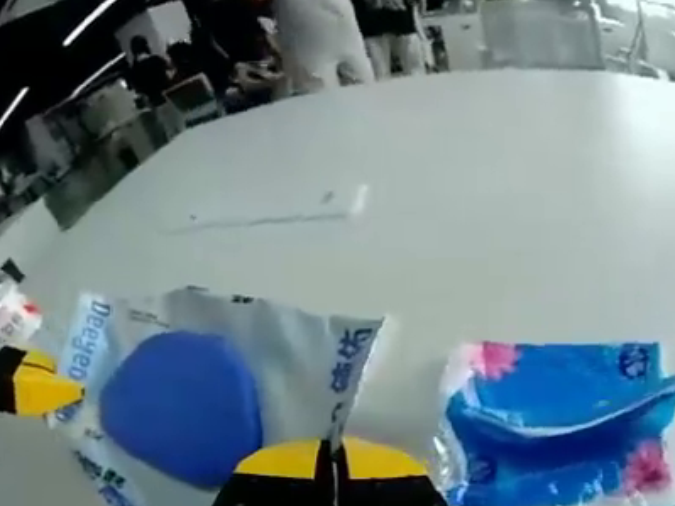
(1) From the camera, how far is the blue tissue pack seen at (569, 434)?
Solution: Approximately 11.8 cm.
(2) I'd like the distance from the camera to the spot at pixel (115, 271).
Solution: Approximately 41.9 cm.
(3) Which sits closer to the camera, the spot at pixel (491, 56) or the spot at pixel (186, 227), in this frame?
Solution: The spot at pixel (186, 227).
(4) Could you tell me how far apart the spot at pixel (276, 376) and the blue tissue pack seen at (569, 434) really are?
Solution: Approximately 13.3 cm.
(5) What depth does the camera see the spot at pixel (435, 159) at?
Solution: Approximately 40.3 cm.
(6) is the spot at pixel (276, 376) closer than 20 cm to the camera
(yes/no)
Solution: Yes.
